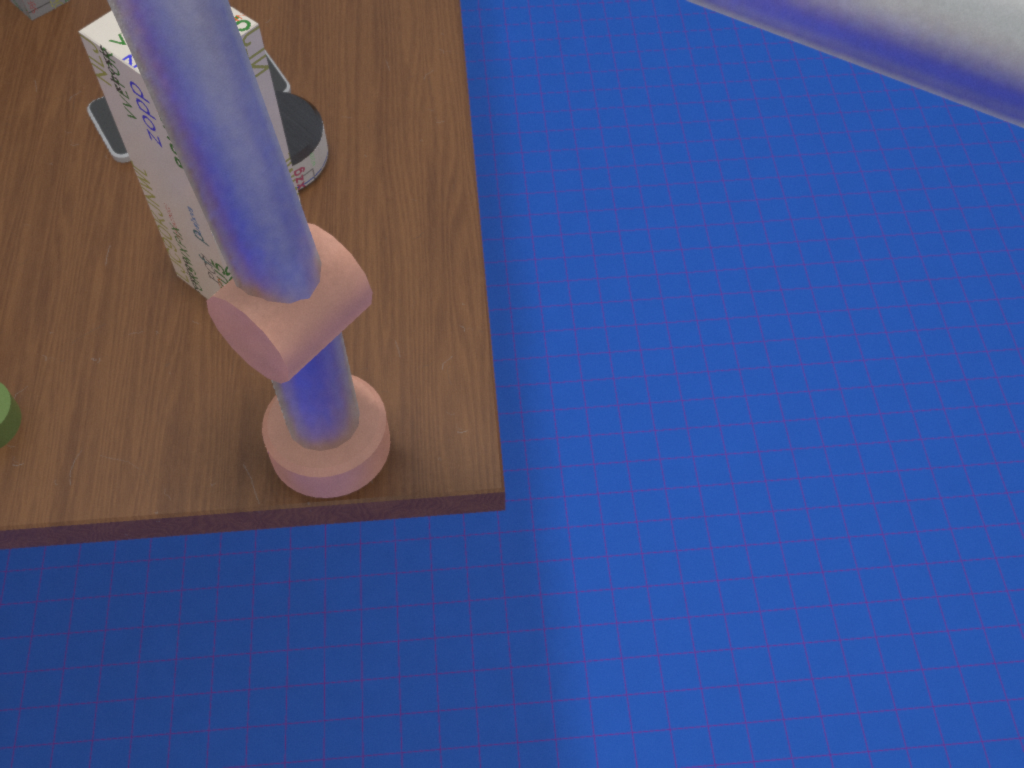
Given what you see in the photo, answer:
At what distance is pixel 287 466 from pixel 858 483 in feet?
3.190

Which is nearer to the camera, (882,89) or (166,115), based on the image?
(166,115)

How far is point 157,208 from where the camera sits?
0.727 meters

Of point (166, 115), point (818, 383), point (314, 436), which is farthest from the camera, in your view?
point (818, 383)

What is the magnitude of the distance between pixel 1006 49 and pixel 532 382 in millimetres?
1256

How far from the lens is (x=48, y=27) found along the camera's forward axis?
0.943 metres

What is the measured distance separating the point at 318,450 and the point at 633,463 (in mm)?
837

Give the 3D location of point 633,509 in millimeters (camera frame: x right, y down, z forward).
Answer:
(155, 160, 1429)

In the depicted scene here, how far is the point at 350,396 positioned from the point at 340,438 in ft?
0.105

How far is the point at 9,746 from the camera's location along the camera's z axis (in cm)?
126.8

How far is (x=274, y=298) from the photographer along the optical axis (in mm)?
556

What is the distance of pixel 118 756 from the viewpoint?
126.2 centimetres

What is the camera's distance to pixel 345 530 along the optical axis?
141.4 centimetres

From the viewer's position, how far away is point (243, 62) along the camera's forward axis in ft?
1.539

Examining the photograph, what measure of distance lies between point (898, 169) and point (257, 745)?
1.260m

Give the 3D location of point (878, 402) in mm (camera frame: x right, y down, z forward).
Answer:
(497, 25, 1516)

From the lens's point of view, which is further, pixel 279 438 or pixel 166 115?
pixel 279 438

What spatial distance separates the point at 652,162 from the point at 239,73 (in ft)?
4.440

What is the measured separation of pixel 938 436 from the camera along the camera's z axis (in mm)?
1487

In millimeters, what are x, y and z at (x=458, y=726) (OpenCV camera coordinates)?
(-61, 392, 1279)

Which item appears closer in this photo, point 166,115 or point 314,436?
point 166,115

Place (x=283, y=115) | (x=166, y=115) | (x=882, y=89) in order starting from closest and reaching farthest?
(x=166, y=115), (x=283, y=115), (x=882, y=89)

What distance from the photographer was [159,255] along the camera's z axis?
31.79 inches
